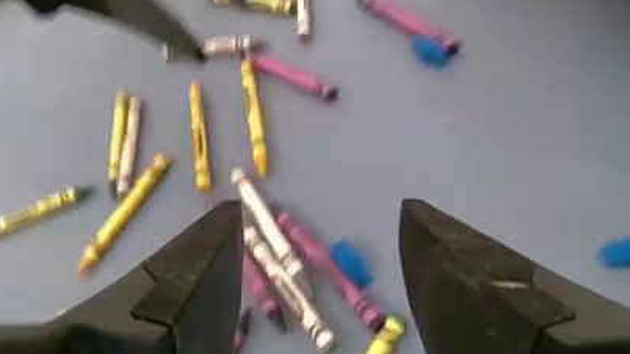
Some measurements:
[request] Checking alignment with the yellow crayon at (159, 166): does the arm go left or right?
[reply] Left.
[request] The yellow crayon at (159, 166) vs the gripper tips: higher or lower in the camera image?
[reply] Higher.
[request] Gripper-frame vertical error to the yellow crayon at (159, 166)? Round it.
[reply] Down 8 cm.
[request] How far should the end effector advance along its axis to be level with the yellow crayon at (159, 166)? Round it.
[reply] Approx. 22 cm.
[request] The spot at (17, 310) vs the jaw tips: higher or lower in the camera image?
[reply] Lower.
